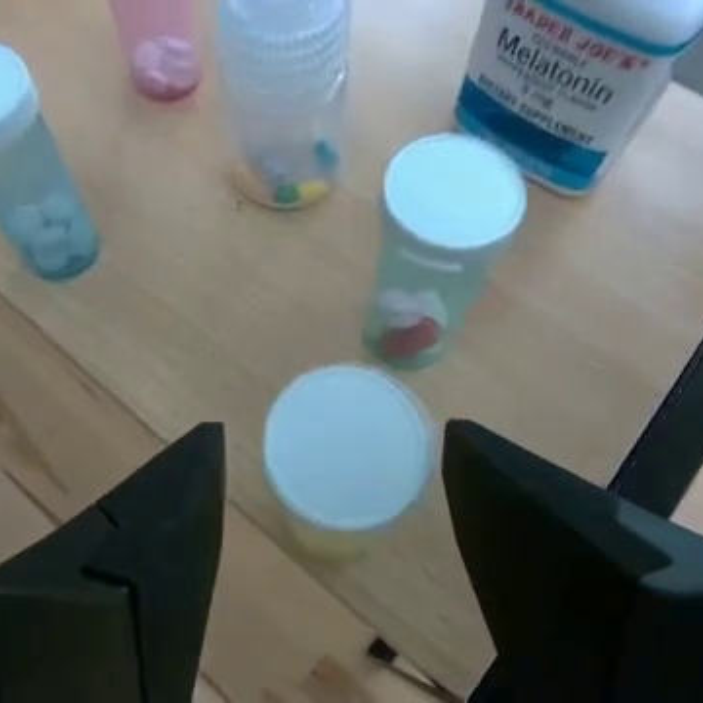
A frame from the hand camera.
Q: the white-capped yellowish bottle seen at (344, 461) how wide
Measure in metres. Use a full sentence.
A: Measured across, the white-capped yellowish bottle seen at (344, 461) comes to 0.027 meters.
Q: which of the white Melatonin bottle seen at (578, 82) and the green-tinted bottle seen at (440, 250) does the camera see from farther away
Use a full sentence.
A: Between the white Melatonin bottle seen at (578, 82) and the green-tinted bottle seen at (440, 250), the greater distance from the camera belongs to the white Melatonin bottle.
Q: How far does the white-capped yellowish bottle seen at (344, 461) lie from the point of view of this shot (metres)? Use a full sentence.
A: The z-distance from the camera to the white-capped yellowish bottle seen at (344, 461) is 0.098 meters.
